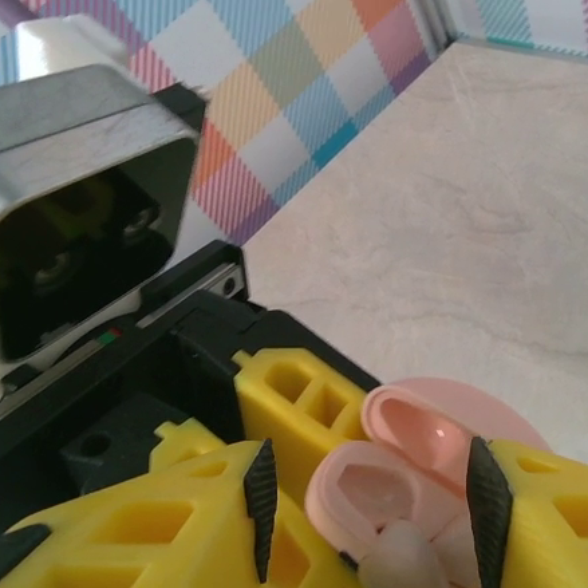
left or right for the open case near <427, 429> right
Along the gripper's pointing direction, how far is the fingertip plane from the open case near <427, 429> in centimetres? No need to be exact. Number only. 2
The earbud near <402, 564> within 3 centimetres of the fingers' ends? Answer yes or no. yes
